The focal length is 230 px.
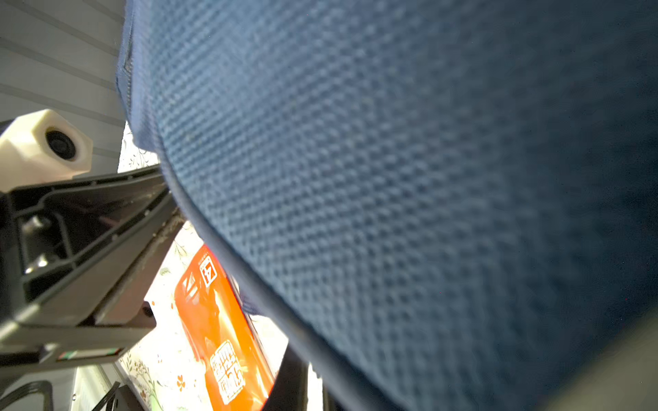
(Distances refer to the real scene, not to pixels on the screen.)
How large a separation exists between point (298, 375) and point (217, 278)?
0.583ft

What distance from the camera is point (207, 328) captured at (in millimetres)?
214

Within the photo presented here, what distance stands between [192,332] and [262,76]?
257 millimetres

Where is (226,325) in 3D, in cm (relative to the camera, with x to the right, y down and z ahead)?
(-8.2, 10.1, 20.1)

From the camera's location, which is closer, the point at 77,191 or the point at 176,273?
the point at 77,191

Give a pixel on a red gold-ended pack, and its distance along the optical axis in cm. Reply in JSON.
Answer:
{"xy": [221, 331], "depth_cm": 20.4}

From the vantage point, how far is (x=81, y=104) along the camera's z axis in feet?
1.234

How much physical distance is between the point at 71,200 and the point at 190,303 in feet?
0.508

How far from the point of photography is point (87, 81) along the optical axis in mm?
377

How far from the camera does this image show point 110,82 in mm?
399

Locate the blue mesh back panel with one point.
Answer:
(391,178)

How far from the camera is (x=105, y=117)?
1.319 feet

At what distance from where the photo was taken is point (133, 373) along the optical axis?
0.977ft

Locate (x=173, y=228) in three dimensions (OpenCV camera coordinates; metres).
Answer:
(-0.074, 0.013, 0.117)

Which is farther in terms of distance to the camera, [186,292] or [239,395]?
[186,292]

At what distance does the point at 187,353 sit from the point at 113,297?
0.574 ft

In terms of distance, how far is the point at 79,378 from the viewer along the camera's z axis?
392 millimetres

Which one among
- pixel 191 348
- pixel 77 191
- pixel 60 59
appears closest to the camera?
pixel 77 191

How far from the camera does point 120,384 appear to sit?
1.005ft
